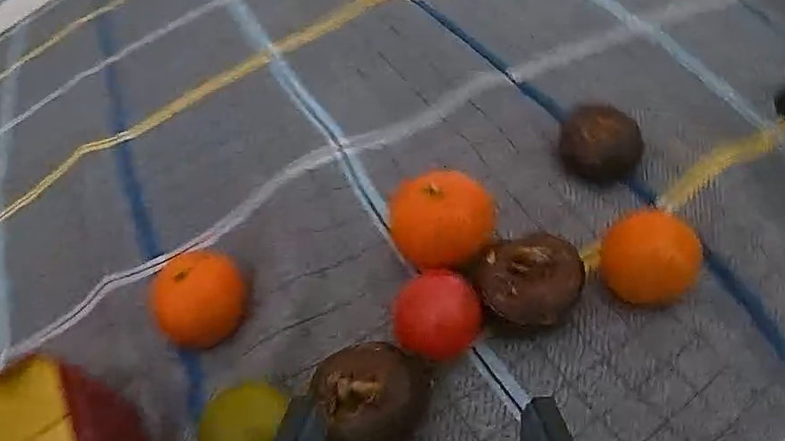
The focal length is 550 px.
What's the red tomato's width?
3 cm
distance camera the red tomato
18 cm
